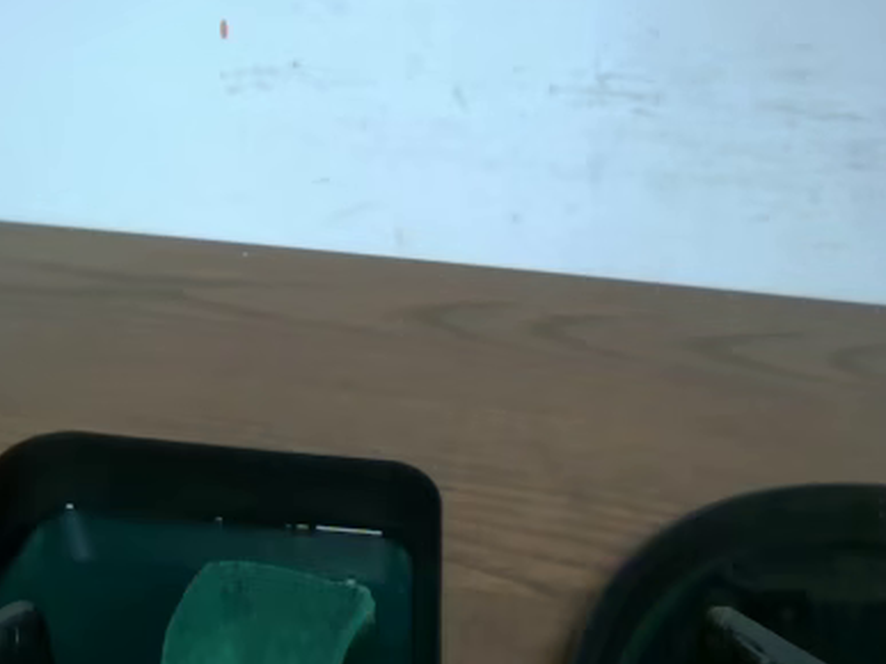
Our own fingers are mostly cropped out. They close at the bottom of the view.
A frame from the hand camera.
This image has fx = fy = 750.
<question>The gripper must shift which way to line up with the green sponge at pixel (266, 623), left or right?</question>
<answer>left</answer>
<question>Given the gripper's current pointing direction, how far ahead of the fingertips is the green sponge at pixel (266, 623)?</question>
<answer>about 0.123 m</answer>
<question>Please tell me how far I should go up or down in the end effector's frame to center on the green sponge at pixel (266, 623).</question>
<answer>down: 0.115 m</answer>
